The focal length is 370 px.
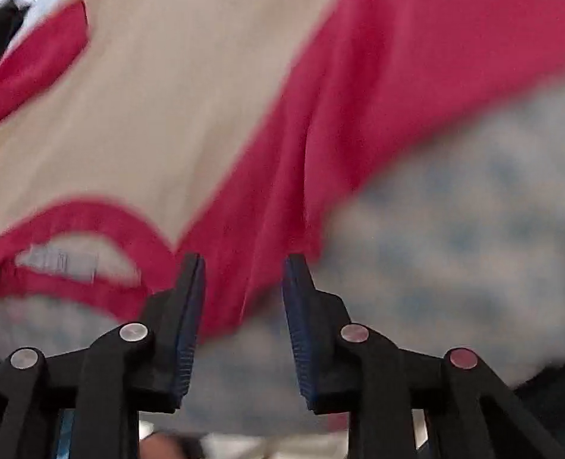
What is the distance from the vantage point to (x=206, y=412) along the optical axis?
18.3 cm

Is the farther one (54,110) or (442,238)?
(54,110)

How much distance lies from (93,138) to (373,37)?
0.213m

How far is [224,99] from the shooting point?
0.752 ft

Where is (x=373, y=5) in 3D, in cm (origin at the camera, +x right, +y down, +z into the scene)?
(6.7, -15.0, 21.4)

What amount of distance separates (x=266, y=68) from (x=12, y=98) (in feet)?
0.853

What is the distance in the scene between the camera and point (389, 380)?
0.069m

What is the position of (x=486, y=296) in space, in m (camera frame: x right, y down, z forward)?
(0.099, 0.036, 0.157)

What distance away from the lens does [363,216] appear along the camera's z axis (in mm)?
183

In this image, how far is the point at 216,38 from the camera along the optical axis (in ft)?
0.845

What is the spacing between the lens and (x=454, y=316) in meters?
0.160

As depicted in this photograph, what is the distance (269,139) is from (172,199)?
6.8 cm

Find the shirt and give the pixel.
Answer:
(182,32)

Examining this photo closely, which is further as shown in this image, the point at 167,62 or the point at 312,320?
the point at 167,62

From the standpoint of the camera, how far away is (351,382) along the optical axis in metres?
0.074

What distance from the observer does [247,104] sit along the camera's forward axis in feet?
0.730

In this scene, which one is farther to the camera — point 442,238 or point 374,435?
point 442,238

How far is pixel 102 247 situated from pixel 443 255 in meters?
0.194
